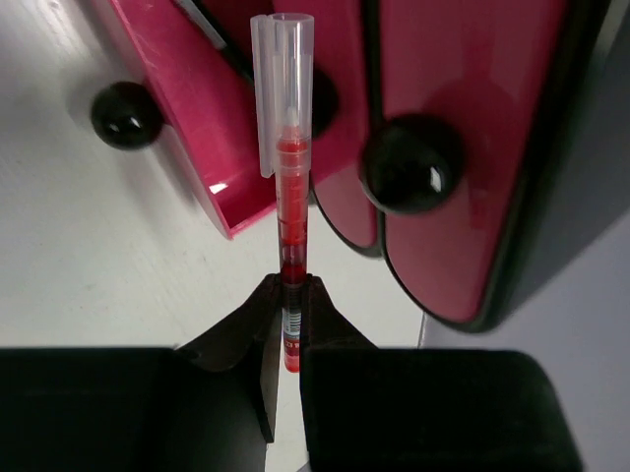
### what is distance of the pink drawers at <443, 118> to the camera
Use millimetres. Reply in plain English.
The distance from the camera to the pink drawers at <443, 118> is 109 millimeters.

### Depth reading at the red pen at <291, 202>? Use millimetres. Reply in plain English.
Along the camera's viewing axis, the red pen at <291, 202> is 118 millimeters out.

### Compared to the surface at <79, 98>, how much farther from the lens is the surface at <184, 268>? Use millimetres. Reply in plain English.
Along the optical axis, the surface at <184, 268> is offset behind the surface at <79, 98> by 99 millimeters.

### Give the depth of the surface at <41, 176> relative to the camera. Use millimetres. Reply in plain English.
The surface at <41, 176> is at a depth of 200 millimeters.

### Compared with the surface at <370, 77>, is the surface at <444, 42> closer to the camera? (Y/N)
Y

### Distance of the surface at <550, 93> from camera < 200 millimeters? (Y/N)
Y

